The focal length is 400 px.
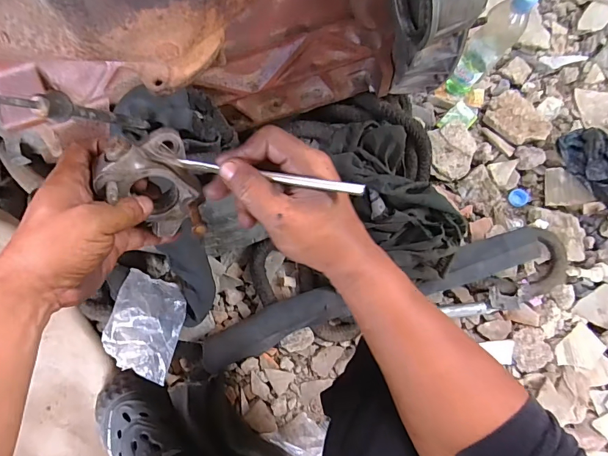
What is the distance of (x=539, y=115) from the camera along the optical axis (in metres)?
0.787

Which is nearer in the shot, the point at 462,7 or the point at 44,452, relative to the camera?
the point at 462,7

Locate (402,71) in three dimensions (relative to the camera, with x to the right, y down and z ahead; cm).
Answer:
(13.1, -20.7, 53.9)

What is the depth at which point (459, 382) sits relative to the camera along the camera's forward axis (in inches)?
10.40

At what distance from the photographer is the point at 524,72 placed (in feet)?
2.690

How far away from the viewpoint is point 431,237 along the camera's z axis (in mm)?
597

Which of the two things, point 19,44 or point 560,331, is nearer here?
point 19,44

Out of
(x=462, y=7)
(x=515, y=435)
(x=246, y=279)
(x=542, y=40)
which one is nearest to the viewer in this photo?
(x=515, y=435)

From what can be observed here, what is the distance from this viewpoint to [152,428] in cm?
55.0

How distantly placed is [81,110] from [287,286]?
44.5 centimetres

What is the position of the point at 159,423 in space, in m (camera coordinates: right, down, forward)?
(-0.207, 0.281, 0.557)

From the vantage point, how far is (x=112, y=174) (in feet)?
0.949

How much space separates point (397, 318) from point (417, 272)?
34.6 centimetres

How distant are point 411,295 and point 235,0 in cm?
24.8

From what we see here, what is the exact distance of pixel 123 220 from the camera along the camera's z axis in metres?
0.282

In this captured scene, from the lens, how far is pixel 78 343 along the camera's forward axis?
59.2 centimetres

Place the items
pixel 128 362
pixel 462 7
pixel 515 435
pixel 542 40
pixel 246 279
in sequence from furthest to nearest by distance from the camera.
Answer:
pixel 542 40 > pixel 246 279 > pixel 128 362 > pixel 462 7 > pixel 515 435

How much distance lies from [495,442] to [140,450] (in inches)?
19.02

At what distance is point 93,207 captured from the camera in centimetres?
26.0

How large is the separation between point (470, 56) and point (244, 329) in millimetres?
597

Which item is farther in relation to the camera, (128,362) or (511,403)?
(128,362)

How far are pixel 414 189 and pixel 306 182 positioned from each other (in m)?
0.378

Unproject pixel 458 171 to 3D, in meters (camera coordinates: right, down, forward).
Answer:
(0.290, -0.104, 0.759)
